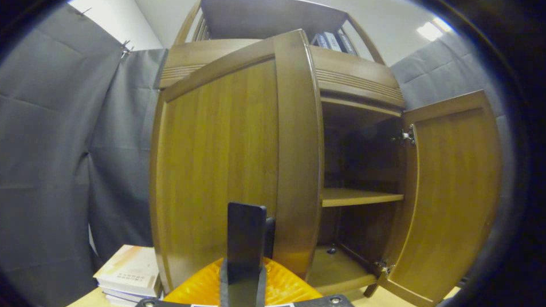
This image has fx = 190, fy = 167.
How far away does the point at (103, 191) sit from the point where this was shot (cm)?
Approximately 61.3 centimeters
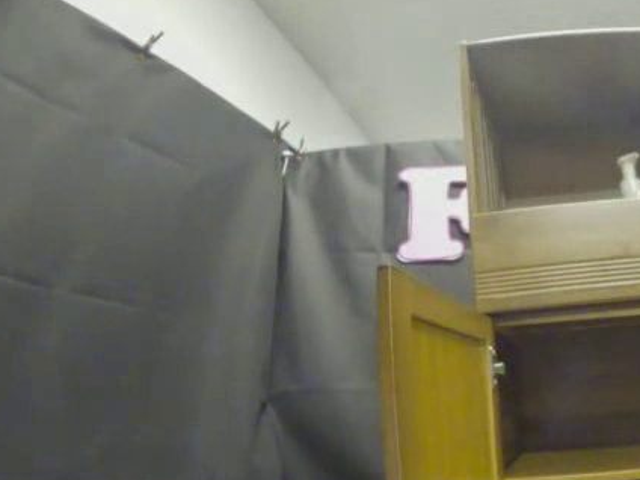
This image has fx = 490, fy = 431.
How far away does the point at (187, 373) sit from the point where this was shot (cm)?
Approximately 103.1 centimeters
